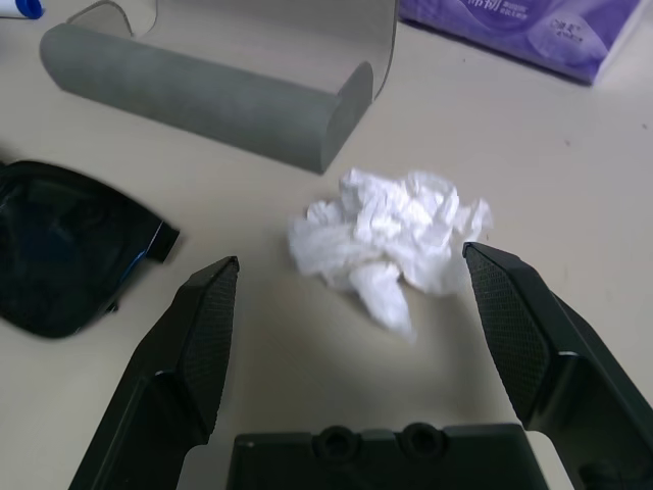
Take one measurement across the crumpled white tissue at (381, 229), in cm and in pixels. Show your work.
Actual size ≈ 5.4 cm
Edges: (336, 200), (460, 280)
Size in the image = sqrt((460 - 336)^2 + (280 - 200)^2) = 148 px
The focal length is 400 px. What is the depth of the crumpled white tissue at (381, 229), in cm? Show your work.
Depth = focal length * actual size / size in the image = 400 * 5.4 / 148 = 14.6 cm
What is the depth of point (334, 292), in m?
0.14
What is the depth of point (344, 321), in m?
0.13
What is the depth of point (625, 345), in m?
0.13
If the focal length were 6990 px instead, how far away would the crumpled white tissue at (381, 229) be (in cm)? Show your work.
Depth = focal length * actual size / size in the image = 6990 * 5.4 / 148 = 255.0 cm
